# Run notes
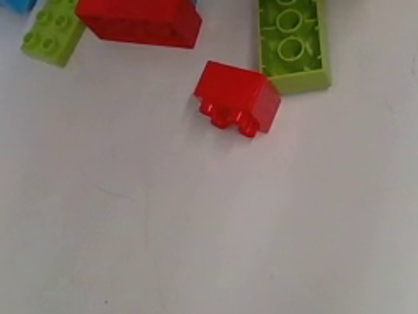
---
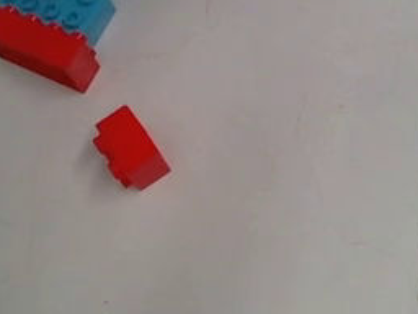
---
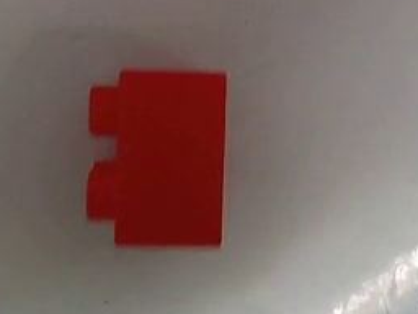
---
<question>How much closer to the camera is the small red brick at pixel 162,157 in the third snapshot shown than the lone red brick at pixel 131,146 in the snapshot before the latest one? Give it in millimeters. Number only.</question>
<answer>197</answer>
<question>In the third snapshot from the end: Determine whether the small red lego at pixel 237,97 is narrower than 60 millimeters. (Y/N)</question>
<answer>Y</answer>
